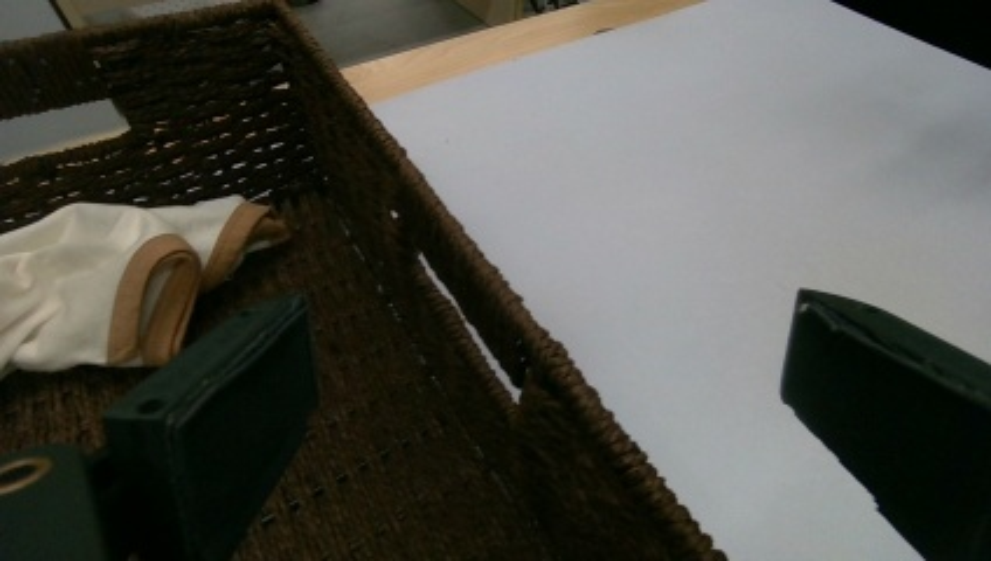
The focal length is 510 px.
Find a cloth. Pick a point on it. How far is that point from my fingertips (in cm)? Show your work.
Where the fingertips would meet: pixel (542, 309), depth ≈ 11.2 cm
Cloth: pixel (82, 291), depth ≈ 22.1 cm
Forward = object depth - fingertip depth = 22.1 - 11.2 = 10.9 cm
Right of the fingertips ≈ -19.2 cm
Down from the fingertips ≈ -0.2 cm
Distance = sqrt(forward^2 + right^2 + down^2) = sqrt(10.9^2 + (-19.2)^2 + (-0.2)^2) = 22.1 cm
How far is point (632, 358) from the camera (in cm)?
26.1
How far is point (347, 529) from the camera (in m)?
0.203
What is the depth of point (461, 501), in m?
0.211
